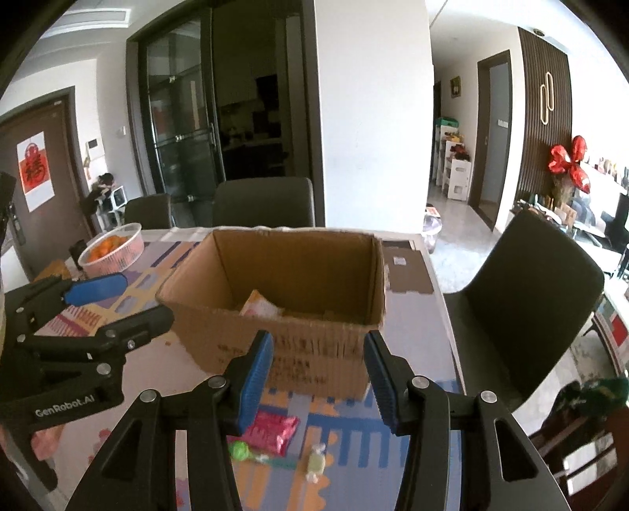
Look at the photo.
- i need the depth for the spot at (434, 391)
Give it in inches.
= 2.7
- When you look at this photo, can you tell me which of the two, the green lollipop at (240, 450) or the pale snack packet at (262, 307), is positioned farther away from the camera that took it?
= pale snack packet
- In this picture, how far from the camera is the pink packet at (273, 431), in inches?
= 8.8
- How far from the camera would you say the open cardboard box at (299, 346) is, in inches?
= 7.9
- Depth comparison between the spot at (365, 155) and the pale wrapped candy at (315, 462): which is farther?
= spot at (365, 155)
